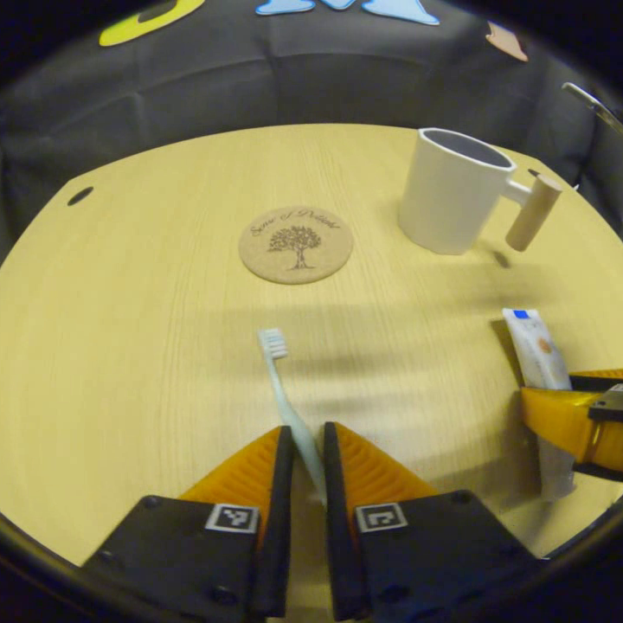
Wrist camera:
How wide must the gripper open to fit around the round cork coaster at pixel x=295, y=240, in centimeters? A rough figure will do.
10 cm

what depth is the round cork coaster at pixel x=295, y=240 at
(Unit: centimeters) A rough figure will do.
23 cm

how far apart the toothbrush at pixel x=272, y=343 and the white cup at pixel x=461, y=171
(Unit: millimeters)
200 mm

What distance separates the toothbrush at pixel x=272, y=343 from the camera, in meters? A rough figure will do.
0.19 m

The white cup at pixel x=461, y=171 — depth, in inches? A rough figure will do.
6 in

